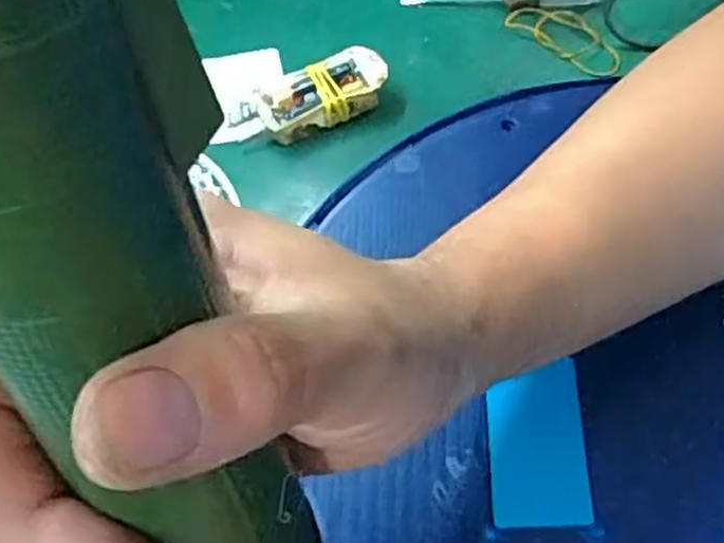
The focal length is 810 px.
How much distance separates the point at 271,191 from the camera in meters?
0.46

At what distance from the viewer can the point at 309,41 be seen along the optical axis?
51.2cm

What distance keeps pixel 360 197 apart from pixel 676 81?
148 millimetres

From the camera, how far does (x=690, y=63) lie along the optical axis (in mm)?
270

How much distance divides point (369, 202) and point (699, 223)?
14.9cm

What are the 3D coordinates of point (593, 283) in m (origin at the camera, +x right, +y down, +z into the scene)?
(0.070, 0.004, 0.242)

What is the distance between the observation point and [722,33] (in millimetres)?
279

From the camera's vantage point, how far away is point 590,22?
48.9cm

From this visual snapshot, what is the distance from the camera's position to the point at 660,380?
0.30 meters

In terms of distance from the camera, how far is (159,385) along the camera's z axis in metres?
0.13

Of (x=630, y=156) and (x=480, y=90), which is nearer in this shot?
(x=630, y=156)

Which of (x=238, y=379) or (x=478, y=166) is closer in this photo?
(x=238, y=379)

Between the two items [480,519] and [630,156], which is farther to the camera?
[480,519]

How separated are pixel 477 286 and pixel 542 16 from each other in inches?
13.25

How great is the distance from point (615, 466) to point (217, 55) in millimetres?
354

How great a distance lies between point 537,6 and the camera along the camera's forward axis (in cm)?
49.9

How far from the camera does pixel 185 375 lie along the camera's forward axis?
131mm

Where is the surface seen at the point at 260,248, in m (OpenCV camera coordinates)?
(-0.022, -0.005, 0.181)

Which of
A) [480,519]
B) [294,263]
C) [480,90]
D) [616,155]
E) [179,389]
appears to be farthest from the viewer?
[480,90]

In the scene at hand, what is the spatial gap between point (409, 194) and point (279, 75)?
0.16m

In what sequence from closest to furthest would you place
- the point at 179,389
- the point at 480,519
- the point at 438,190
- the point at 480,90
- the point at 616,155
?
the point at 179,389 → the point at 616,155 → the point at 480,519 → the point at 438,190 → the point at 480,90

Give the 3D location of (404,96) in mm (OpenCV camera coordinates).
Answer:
(25, -104, 476)

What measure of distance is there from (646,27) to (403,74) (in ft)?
0.51
